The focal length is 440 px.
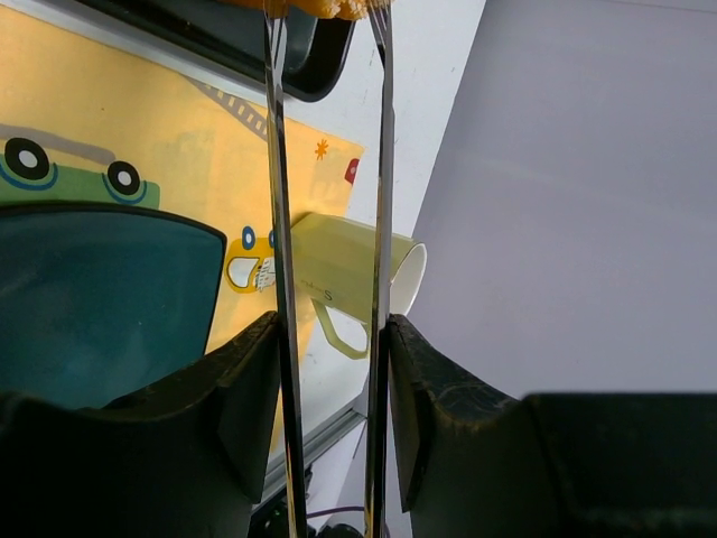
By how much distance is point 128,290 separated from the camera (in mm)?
242

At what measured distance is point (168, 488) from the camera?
2.39 inches

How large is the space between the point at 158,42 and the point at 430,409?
0.23 meters

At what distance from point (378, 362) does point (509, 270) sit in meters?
0.62

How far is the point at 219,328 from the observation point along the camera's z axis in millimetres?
351

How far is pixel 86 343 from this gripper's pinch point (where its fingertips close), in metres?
0.16

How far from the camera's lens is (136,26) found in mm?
191

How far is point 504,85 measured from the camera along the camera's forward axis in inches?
26.35

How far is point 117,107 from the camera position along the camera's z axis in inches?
8.55

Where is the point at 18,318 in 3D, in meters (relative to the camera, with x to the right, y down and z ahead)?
(-0.149, 0.020, 0.195)

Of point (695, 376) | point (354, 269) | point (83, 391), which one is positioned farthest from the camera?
point (695, 376)

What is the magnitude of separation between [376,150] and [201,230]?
269 mm

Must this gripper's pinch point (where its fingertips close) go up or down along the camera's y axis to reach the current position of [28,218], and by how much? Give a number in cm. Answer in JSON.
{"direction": "up", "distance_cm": 4.0}

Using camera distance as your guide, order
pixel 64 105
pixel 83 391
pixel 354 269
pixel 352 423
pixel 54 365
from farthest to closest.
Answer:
pixel 352 423 → pixel 354 269 → pixel 83 391 → pixel 54 365 → pixel 64 105

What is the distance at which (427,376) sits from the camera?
0.09 metres

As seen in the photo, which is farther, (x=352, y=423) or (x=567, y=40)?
(x=352, y=423)

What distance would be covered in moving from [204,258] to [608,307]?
1.930ft

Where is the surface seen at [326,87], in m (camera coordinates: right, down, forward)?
(-0.017, -0.138, 0.326)

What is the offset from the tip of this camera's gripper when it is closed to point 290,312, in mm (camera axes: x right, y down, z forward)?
(-14, -4, -5)

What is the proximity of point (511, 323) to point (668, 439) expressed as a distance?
706mm

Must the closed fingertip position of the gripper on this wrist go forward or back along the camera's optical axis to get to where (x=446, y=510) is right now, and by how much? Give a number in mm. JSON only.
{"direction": "back", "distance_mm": 90}

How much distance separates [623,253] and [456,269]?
0.24 metres

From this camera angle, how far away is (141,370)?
0.897 feet

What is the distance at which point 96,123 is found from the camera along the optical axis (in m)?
0.21

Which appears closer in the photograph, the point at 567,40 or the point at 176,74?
the point at 176,74

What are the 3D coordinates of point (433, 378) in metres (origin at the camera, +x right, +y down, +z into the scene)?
(0.017, 0.021, 0.088)
